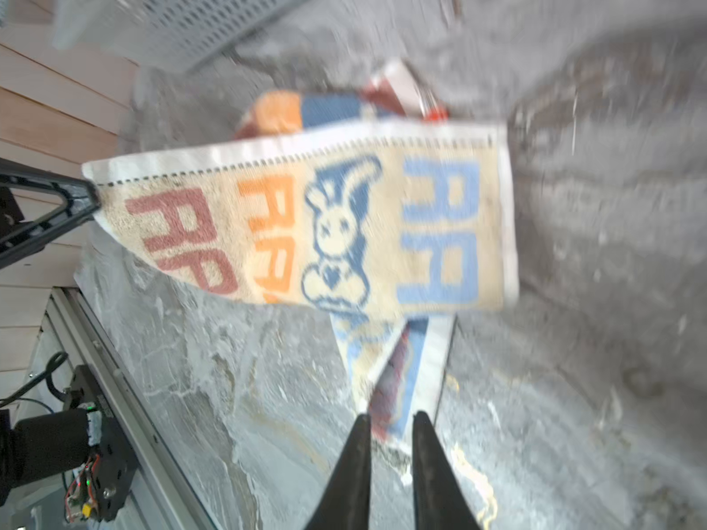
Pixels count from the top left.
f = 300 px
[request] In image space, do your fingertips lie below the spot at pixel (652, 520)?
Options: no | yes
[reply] no
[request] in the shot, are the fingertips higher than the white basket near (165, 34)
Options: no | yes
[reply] no
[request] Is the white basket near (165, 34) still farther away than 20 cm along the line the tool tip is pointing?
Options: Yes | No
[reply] Yes
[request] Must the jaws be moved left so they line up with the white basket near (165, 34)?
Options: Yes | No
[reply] Yes
